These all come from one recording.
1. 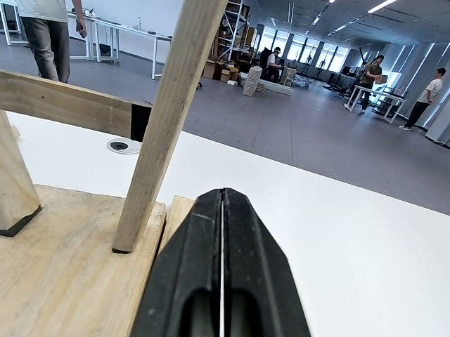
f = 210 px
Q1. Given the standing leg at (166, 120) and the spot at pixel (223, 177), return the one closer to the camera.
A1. standing leg at (166, 120)

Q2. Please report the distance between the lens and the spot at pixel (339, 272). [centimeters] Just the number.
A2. 24.0

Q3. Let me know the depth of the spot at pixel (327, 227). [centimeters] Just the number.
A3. 30.3

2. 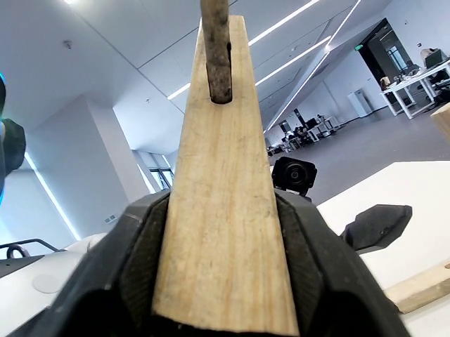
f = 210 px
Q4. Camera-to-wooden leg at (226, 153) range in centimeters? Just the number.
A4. 9.3

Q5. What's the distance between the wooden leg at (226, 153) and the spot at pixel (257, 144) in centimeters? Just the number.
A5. 1.5

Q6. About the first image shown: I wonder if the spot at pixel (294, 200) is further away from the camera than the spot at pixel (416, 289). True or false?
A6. True.

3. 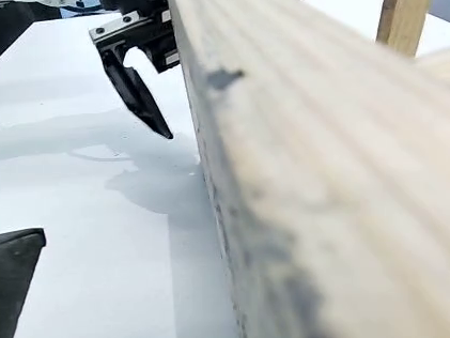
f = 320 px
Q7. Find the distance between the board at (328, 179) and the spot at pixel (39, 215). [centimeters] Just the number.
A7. 22.3

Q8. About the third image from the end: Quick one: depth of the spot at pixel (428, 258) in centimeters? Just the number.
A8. 29.5

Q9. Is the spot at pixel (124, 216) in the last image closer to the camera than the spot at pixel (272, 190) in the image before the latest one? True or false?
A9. False.

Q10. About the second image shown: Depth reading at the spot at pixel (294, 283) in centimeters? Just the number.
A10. 6.4

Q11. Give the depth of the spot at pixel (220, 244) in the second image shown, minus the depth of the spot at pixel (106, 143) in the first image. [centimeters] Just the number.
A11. -28.4

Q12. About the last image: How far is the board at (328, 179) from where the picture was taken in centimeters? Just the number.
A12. 5.5

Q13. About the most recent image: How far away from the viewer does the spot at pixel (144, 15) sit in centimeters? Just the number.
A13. 24.2

